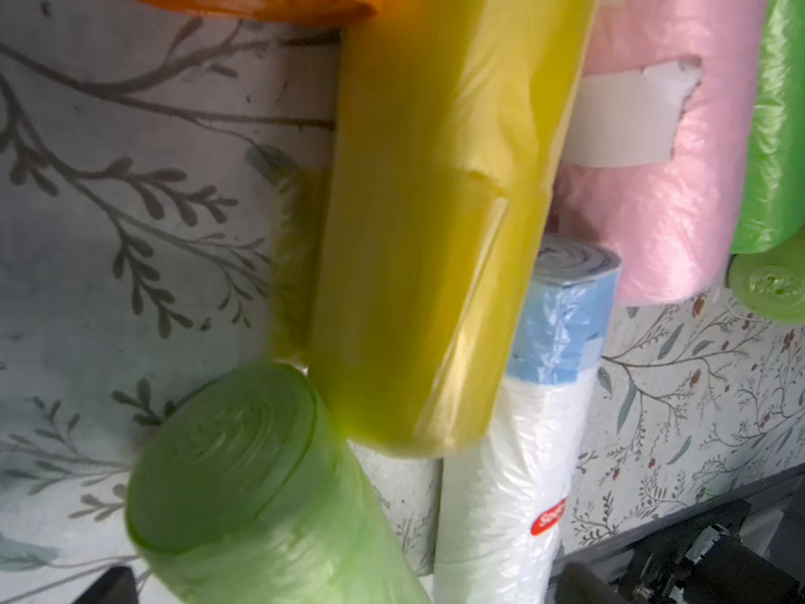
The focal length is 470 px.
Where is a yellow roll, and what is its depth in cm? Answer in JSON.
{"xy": [457, 82], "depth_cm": 8.2}
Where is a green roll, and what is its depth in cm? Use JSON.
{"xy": [260, 534], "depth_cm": 8.7}
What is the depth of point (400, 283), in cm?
9.5
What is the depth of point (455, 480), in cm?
16.6
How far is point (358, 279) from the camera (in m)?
0.100
